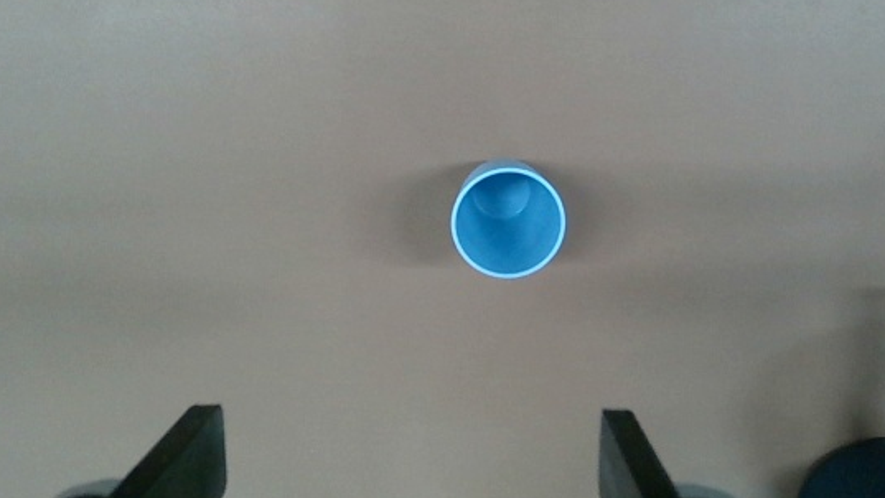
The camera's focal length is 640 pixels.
how much left or right till im lined up with the sky blue cup at x=510, y=215
right: 5.6cm
How far ahead along the tool axis is the sky blue cup at x=510, y=215 from the TCP?
around 38.2cm
